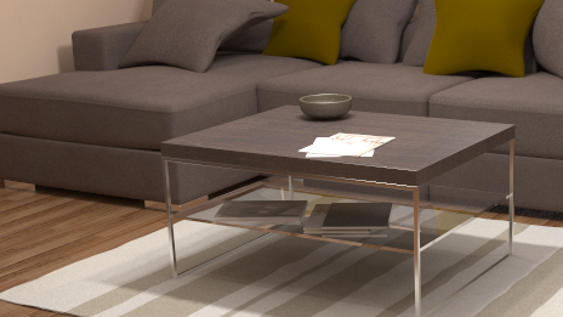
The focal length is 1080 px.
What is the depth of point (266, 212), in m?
4.21
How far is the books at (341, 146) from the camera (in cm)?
400.8
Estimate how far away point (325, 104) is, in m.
4.49
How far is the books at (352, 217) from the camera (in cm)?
410.8
